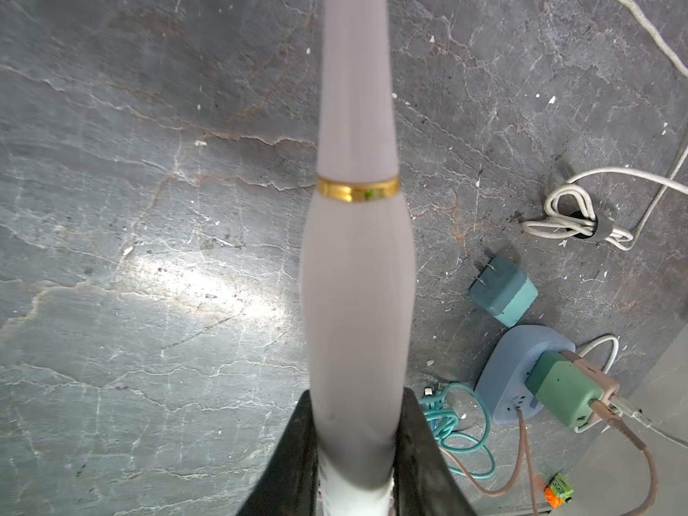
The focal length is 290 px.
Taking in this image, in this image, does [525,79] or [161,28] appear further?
[525,79]

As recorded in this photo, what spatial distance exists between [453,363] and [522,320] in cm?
8.9

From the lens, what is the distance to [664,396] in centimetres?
53.5

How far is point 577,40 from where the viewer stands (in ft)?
0.61

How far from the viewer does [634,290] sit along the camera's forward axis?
36.9 centimetres

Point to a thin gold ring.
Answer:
[357, 190]

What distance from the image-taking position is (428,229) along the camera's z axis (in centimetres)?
20.3

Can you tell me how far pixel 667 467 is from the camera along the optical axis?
51.1 centimetres

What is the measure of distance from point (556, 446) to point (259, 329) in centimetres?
57.1

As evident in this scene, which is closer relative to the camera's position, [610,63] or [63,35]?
[63,35]

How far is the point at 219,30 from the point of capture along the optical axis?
0.400ft

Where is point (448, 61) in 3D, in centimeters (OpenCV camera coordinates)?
(6.1, -10.7, 16.0)

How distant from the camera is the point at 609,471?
564 mm

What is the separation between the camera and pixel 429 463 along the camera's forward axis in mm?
70

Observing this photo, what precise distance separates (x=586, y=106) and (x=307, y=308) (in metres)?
0.27

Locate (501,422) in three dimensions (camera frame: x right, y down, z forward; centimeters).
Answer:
(16.3, 15.9, 29.6)

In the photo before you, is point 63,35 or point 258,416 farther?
point 258,416

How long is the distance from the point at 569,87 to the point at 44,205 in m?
0.31
